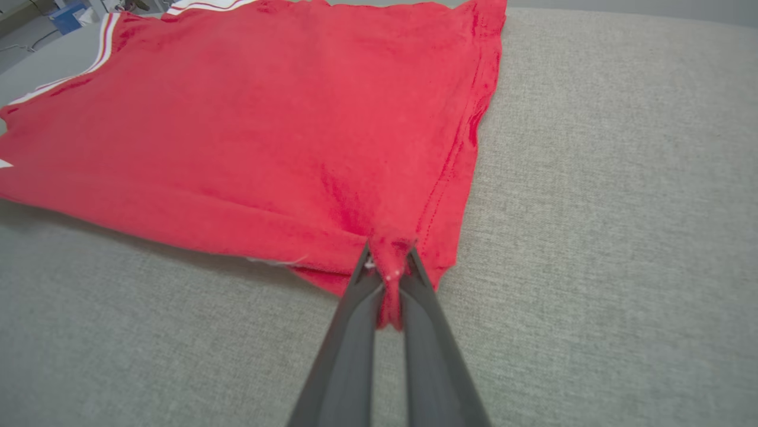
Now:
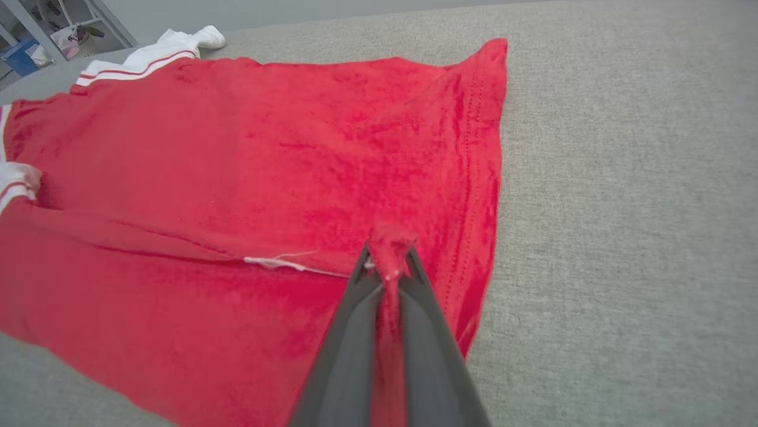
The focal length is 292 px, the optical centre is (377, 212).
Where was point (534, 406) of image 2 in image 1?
[533, 262]
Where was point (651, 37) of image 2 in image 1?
[653, 39]
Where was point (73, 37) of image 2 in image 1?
[120, 6]
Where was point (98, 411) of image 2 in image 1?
[169, 255]
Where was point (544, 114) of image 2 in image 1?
[559, 80]
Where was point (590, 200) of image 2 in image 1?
[589, 137]
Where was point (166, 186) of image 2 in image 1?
[241, 101]
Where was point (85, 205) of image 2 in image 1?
[167, 110]
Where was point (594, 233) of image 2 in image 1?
[590, 158]
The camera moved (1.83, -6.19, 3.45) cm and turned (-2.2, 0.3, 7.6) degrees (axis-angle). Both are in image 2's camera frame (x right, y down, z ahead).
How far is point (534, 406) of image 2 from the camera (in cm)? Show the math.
Same point in image 1: (533, 262)
Lens distortion: small
With the camera's turn undone = (533, 262) rotated by (2.2, -0.3, -7.6) degrees = (535, 230)
Shift in y = 230 - 406 = -176 px
Pixels from centre = 230 - 212 = 18 px
Depth = (focal length × move down - pixels from centre × move ahead) / shift = (292 × (-6.19) - 18 × 3.45) / (-176) = (-1807.48 - 62.1) / (-176) = -1869.58 / (-176) = 10.6 cm
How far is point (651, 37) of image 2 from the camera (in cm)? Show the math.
Same point in image 1: (653, 39)
Lens distortion: too large to triangulate
Depth by eye ≈ 19.4 cm
